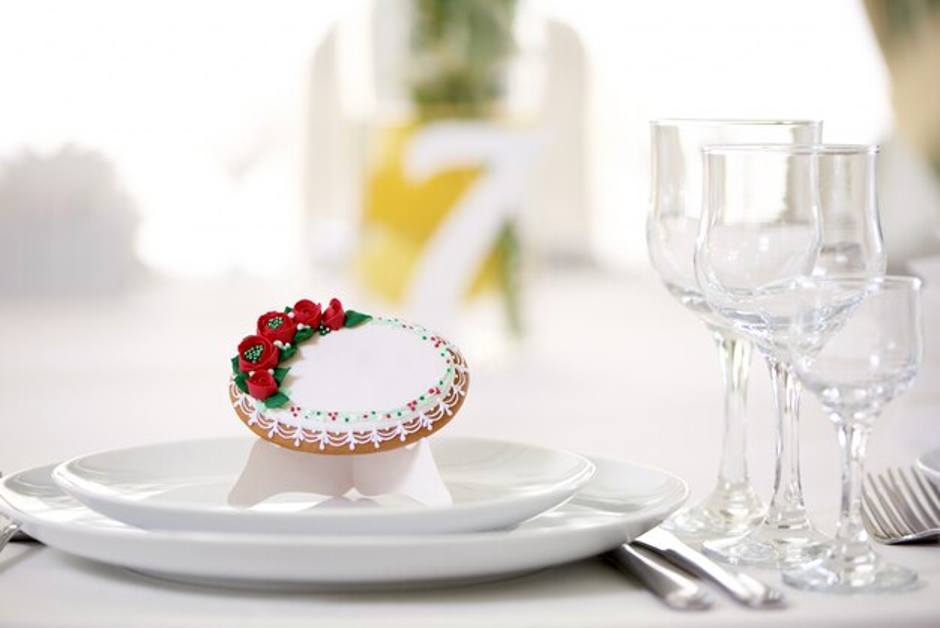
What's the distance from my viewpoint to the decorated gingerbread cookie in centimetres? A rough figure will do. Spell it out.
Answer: seventy-nine centimetres
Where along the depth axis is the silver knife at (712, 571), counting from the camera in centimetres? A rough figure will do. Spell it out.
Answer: seventy-three centimetres
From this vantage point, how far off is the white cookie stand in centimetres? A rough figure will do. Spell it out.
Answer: eighty-two centimetres
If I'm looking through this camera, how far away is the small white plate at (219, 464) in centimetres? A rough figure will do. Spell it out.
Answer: eighty-six centimetres
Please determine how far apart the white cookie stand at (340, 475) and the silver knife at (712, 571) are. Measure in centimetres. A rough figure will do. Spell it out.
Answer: sixteen centimetres
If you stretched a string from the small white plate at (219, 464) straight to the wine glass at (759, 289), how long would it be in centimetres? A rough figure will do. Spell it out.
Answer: twenty-three centimetres
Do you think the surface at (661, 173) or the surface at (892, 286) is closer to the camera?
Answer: the surface at (892, 286)
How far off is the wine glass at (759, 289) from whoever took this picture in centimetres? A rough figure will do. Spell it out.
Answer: eighty centimetres
